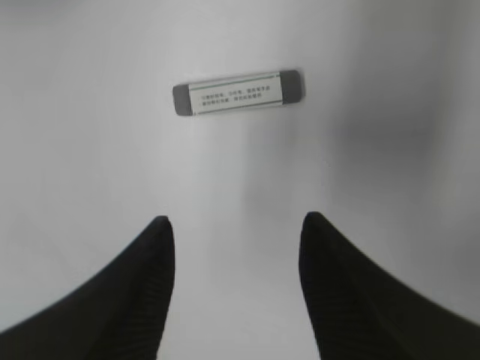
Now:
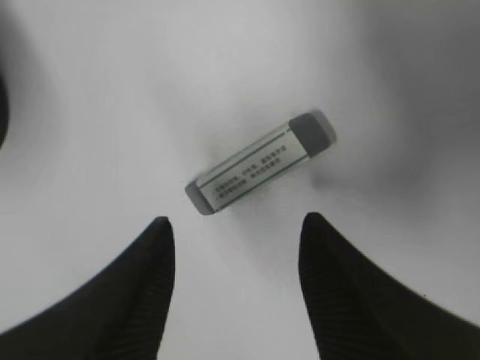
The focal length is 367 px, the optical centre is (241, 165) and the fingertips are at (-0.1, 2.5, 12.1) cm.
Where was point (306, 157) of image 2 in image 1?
[281, 102]
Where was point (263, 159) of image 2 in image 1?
[249, 89]
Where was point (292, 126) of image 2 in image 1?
[281, 74]
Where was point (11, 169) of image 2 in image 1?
out of view
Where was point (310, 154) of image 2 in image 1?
[286, 100]
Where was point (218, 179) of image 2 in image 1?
[207, 90]
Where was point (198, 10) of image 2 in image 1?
out of view
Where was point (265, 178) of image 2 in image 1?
[245, 104]
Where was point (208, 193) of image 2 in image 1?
[194, 97]
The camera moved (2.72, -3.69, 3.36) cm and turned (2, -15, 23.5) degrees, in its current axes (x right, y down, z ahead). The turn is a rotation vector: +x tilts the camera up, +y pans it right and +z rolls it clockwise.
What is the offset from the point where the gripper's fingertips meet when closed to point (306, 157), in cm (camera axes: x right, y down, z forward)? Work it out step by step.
Match in image 1: (281, 102)
Lens distortion: small
Corrected for the turn = (281, 102) rotated by (-2, 15, -23.5) degrees = (352, 80)
Disparity in y = 80 - 157 = -77 px
Pixels from centre = 80 - 165 = -85 px
Depth = (focal length * move down - pixels from centre * move ahead) / disparity = (367 * (-3.69) - (-85) * 3.36) / (-77) = (-1354.23 - (-285.6)) / (-77) = -1068.63 / (-77) = 13.9 cm
Right of the camera = (x - centre x) * depth / focal length = (306 - 241) * 13.9 / 367 = 2.5 cm
Down from the camera = (y - centre y) * depth / focal length = (157 - 165) * 13.9 / 367 = -0.3 cm
From the fingertips = (right, down, depth) - fingertips = (2.5, -0.3, 13.9) - (-0.1, 2.5, 12.1) = (2.6, -2.8, 1.8) cm
Would closing now pinch that exact spot? no
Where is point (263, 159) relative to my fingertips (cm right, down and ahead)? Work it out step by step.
Match in image 1: (249, 89)
Lens distortion: small
Corrected for the turn = (249, 89) rotated by (-2, 15, -23.5) degrees = (315, 83)
Disparity in y = 83 - 159 = -76 px
Pixels from centre = 83 - 165 = -82 px
Depth = (focal length * move down - pixels from centre * move ahead) / disparity = (367 * (-3.69) - (-82) * 3.36) / (-76) = (-1354.23 - (-275.52)) / (-76) = -1078.71 / (-76) = 14.2 cm
Right of the camera = (x - centre x) * depth / focal length = (263 - 241) * 14.2 / 367 = 0.9 cm
Down from the camera = (y - centre y) * depth / focal length = (159 - 165) * 14.2 / 367 = -0.2 cm
From the fingertips = (right, down, depth) - fingertips = (0.9, -0.2, 14.2) - (-0.1, 2.5, 12.1) = (1.0, -2.7, 2.1) cm
Would closing now pinch that exact spot? no
